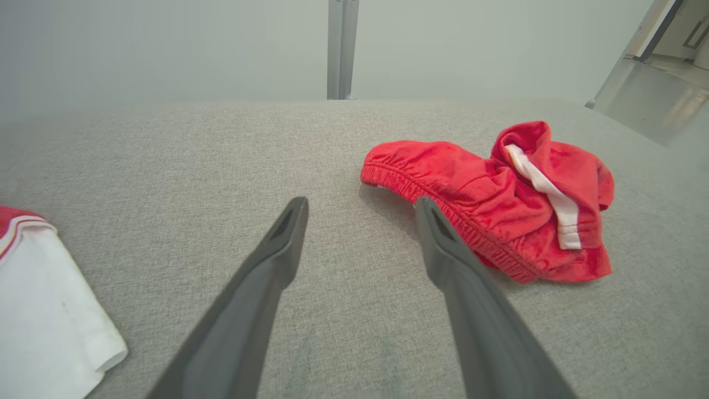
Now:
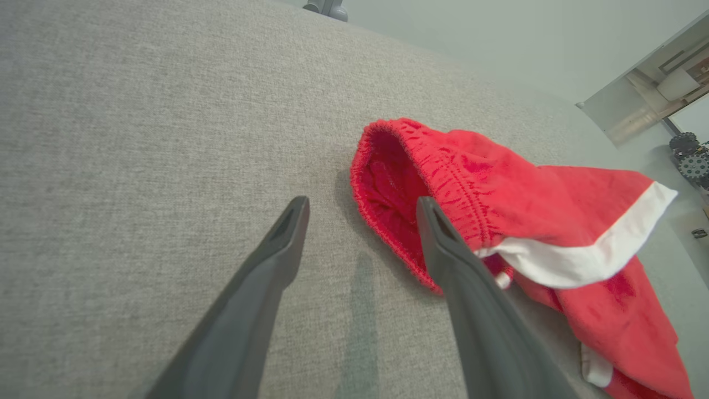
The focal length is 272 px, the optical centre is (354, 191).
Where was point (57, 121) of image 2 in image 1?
[217, 167]
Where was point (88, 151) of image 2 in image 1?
[233, 176]
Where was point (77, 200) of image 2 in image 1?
[233, 193]
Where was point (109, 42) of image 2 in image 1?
[231, 135]
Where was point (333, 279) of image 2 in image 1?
[360, 212]
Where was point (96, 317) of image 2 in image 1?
[248, 232]
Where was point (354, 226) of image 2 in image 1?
[369, 189]
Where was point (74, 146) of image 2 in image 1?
[227, 175]
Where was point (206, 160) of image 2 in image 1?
[285, 172]
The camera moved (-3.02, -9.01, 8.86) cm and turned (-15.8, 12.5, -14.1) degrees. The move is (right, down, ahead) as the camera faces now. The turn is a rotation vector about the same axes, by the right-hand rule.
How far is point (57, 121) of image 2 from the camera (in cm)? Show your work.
Same point in image 1: (217, 167)
Lens distortion: too large to triangulate
Depth by eye ≈ 11.0 cm
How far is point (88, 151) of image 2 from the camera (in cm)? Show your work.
Same point in image 1: (233, 176)
Lens distortion: too large to triangulate
Depth by eye ≈ 11.0 cm
